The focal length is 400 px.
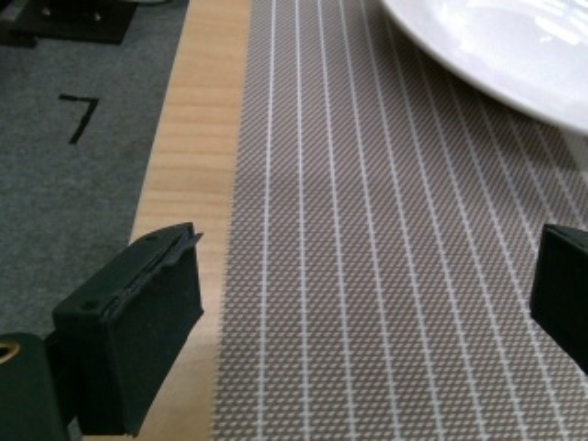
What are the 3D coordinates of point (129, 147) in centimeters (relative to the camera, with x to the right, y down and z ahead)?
(-40.7, -18.1, 103.7)

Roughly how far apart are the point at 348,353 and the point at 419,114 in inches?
4.54

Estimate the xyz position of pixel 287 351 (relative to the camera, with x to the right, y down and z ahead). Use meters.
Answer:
(-0.002, 0.040, 0.121)

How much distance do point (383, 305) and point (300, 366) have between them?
1.31 inches

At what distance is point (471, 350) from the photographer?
0.403 ft

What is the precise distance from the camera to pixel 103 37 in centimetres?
124.9

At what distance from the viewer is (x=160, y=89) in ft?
3.805

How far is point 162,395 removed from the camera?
4.48 inches

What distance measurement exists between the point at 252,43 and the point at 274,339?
14.8 centimetres

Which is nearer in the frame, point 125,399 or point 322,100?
point 125,399

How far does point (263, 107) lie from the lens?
0.177 metres

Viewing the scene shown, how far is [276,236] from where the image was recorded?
0.467 feet

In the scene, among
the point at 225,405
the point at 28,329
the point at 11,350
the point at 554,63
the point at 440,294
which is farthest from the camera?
the point at 28,329

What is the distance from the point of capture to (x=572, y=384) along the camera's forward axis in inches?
4.64

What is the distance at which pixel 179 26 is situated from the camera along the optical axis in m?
1.322

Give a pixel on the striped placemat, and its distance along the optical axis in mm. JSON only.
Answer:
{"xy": [383, 228], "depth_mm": 146}

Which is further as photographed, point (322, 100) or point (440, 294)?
point (322, 100)

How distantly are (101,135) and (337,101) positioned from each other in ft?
3.342
